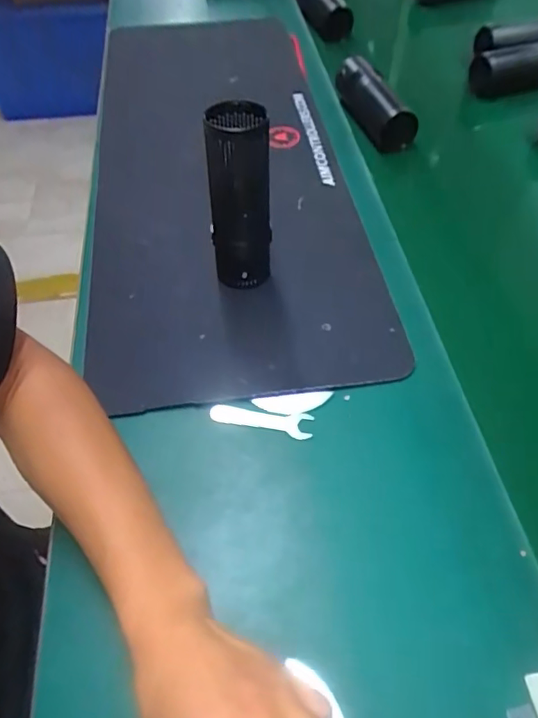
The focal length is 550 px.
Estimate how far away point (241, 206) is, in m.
0.476
